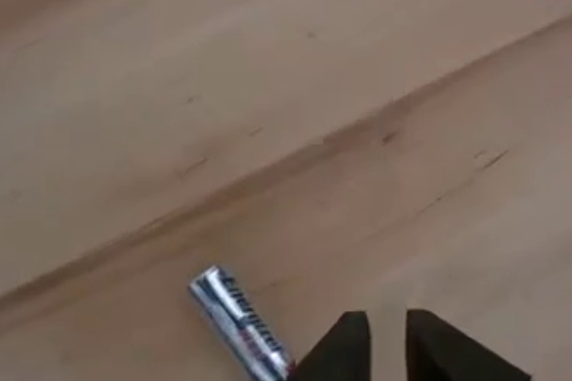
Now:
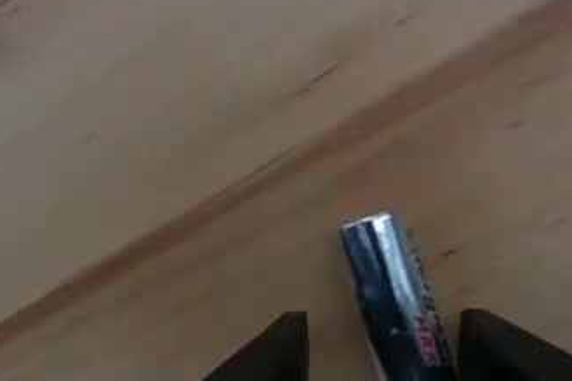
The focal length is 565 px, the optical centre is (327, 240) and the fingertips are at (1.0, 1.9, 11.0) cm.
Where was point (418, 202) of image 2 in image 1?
[248, 255]
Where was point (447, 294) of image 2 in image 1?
[271, 312]
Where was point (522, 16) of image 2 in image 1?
[325, 139]
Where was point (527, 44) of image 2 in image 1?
[324, 157]
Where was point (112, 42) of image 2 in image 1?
[39, 126]
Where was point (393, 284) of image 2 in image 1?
[228, 308]
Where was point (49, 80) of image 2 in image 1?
out of view
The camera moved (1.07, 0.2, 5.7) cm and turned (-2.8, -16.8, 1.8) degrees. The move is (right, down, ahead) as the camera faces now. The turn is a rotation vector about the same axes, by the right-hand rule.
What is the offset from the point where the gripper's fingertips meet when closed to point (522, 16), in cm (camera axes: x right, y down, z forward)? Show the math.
In image 1: (325, 139)
Lens distortion: small
With the camera's turn undone = (325, 139) rotated by (2.8, 16.8, -1.8) degrees = (492, 102)
Parallax in y = 102 - 16 = 86 px
Pixels from centre = 102 - 240 = -138 px
Depth = (focal length * move down - pixels from centre * move ahead) / parallax = (565 * 0.2 - (-138) * 5.7) / 86 = (113 - (-786.6)) / 86 = 899.6 / 86 = 10.5 cm
Right of the camera = (x - centre x) * depth / focal length = (522 - 327) * 10.5 / 565 = 3.6 cm
Down from the camera = (y - centre y) * depth / focal length = (16 - 240) * 10.5 / 565 = -4.2 cm
Offset = (right, down, depth) - fingertips = (3.6, -4.2, 10.5) - (1.0, 1.9, 11.0) = (2.6, -6.1, -0.5) cm
Is that point where the fingertips would close? no
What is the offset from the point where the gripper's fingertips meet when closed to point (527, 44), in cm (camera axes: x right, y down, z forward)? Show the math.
In image 1: (324, 157)
Lens distortion: small
With the camera's turn undone = (324, 157) rotated by (2.8, 16.8, -1.8) degrees = (492, 122)
Parallax in y = 122 - 44 = 78 px
Pixels from centre = 122 - 240 = -118 px
Depth = (focal length * move down - pixels from centre * move ahead) / parallax = (565 * 0.2 - (-118) * 5.7) / 78 = (113 - (-672.6)) / 78 = 785.6 / 78 = 10.1 cm
Right of the camera = (x - centre x) * depth / focal length = (527 - 327) * 10.1 / 565 = 3.6 cm
Down from the camera = (y - centre y) * depth / focal length = (44 - 240) * 10.1 / 565 = -3.5 cm
Offset = (right, down, depth) - fingertips = (3.6, -3.5, 10.1) - (1.0, 1.9, 11.0) = (2.6, -5.4, -0.9) cm
Is that point where the fingertips would close? no
